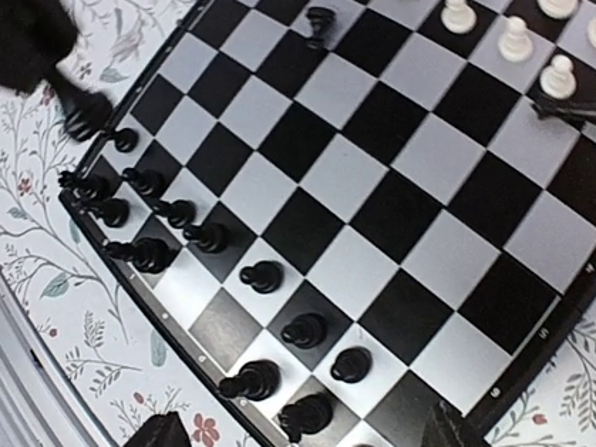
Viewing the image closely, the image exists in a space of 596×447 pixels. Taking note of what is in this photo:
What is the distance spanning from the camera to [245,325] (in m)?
0.233

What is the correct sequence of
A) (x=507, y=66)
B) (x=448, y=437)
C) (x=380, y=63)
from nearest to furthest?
(x=448, y=437)
(x=507, y=66)
(x=380, y=63)

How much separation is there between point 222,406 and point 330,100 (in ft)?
0.557

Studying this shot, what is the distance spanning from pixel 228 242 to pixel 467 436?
0.178 m

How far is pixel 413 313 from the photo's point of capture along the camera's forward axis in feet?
0.668

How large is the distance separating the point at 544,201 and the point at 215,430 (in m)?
0.201

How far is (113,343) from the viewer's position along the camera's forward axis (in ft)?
0.931

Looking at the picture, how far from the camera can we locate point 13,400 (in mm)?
312

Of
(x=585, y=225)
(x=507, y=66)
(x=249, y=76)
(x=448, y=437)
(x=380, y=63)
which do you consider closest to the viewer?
(x=448, y=437)

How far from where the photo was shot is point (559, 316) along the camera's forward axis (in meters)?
0.180

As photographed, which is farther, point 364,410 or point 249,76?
point 249,76

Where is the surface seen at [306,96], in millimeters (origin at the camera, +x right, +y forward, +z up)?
(4, 240, 64)

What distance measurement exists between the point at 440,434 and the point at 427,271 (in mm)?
120

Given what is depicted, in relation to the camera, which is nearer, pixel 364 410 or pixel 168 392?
pixel 364 410

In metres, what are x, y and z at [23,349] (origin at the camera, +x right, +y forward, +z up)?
(-0.203, 0.316, -0.097)

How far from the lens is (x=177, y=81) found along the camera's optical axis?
0.277 meters

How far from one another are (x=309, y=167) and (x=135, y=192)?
10.9cm

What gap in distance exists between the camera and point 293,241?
23.0 centimetres

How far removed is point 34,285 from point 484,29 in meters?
0.335

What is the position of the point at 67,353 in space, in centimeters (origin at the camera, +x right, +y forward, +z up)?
(-15.5, 29.7, -9.0)

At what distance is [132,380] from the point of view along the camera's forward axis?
273 millimetres

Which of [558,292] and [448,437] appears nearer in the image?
[448,437]

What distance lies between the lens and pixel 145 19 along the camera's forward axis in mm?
322
